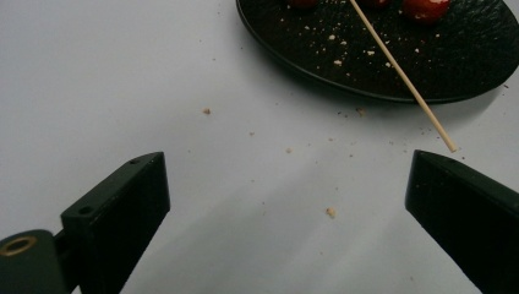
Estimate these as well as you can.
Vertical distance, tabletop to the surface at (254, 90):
0.000 m.
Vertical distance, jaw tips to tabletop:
0.031 m.
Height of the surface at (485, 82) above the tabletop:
0.021 m.
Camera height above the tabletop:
0.131 m.
